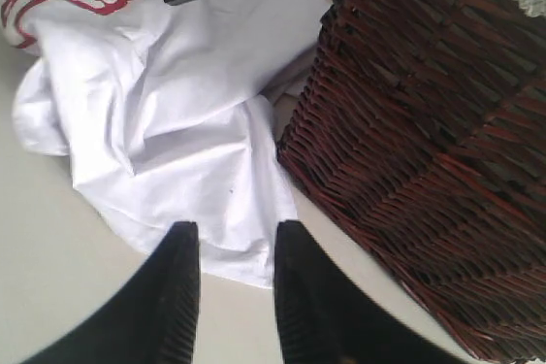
The hem seen at x=217, y=244 lies roughly 338 millimetres from the fingertips.
